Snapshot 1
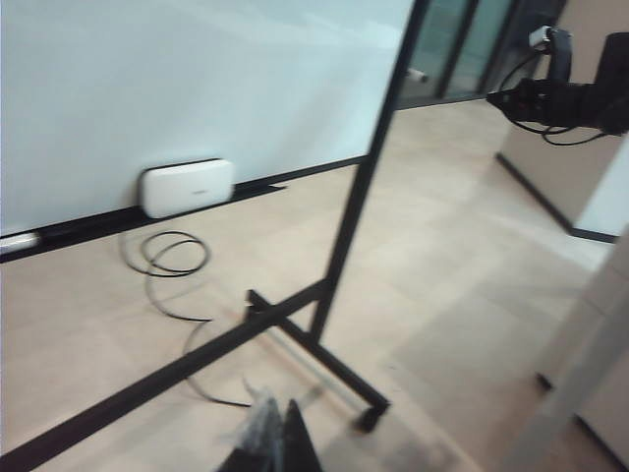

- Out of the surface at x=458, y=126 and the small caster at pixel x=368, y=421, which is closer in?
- the small caster at pixel x=368, y=421
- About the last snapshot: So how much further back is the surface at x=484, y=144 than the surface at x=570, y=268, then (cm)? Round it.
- 163 centimeters
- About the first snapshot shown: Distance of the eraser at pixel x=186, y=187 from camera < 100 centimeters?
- yep
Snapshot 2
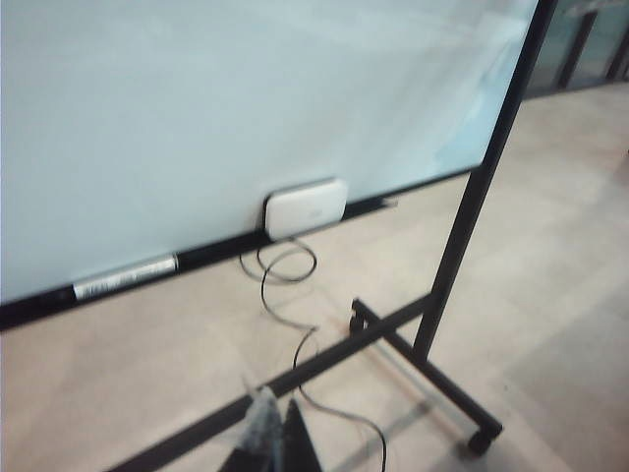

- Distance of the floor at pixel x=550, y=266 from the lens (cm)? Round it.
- 186 centimeters
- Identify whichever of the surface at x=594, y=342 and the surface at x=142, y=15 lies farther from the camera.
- the surface at x=594, y=342
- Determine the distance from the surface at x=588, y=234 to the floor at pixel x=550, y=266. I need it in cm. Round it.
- 43 centimeters
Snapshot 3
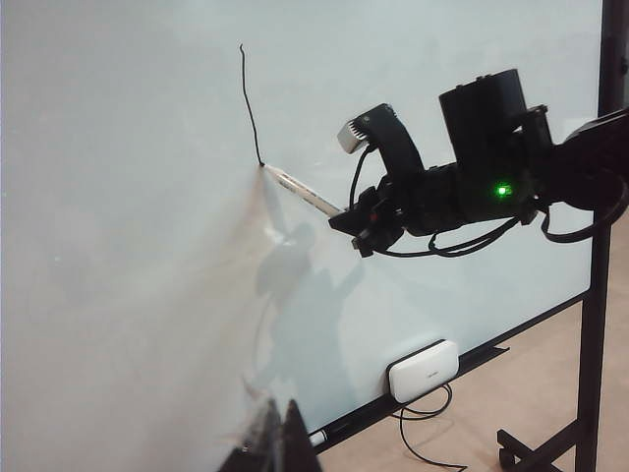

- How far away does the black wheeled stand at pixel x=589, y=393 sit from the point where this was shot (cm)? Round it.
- 102 centimeters
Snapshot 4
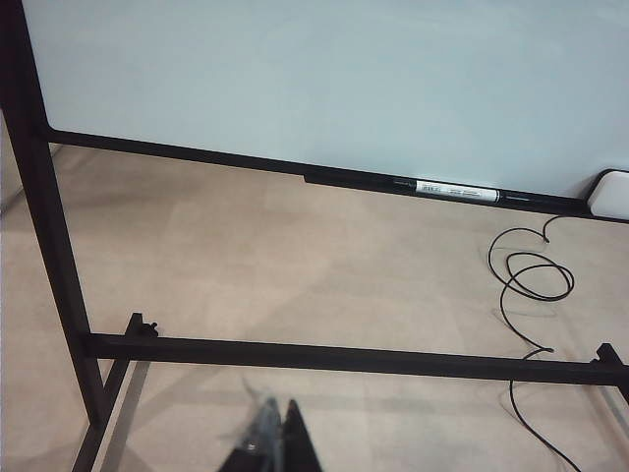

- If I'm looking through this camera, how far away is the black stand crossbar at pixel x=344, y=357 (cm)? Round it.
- 78 centimeters
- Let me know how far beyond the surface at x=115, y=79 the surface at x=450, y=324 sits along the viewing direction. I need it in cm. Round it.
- 87 centimeters
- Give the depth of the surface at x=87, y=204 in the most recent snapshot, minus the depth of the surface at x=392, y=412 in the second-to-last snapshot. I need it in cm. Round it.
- 85 centimeters
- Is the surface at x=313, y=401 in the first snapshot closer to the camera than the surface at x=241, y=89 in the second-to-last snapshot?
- nope
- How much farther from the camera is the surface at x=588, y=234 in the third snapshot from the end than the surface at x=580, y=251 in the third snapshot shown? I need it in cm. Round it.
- 125 centimeters
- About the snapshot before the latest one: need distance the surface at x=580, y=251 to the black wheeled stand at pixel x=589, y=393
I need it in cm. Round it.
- 37 centimeters
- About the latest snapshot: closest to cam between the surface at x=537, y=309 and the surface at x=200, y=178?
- the surface at x=537, y=309
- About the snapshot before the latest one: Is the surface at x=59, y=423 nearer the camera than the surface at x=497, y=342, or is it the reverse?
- the surface at x=59, y=423
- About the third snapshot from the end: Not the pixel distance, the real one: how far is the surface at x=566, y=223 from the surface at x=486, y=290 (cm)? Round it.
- 81 centimeters
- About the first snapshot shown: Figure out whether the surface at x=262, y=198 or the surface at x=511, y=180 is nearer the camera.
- the surface at x=262, y=198
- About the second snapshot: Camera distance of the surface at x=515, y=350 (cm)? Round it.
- 143 centimeters
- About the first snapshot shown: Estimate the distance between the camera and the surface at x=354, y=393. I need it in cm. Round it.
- 126 centimeters
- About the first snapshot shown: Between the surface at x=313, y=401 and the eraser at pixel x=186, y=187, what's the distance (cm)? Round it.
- 84 centimeters
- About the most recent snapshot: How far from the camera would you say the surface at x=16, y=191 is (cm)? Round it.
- 153 centimeters
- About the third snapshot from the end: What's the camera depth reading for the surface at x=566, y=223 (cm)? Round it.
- 219 centimeters
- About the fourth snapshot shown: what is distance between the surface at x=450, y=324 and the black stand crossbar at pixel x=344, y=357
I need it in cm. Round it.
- 66 centimeters
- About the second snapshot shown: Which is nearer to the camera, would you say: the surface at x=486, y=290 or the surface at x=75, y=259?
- the surface at x=75, y=259
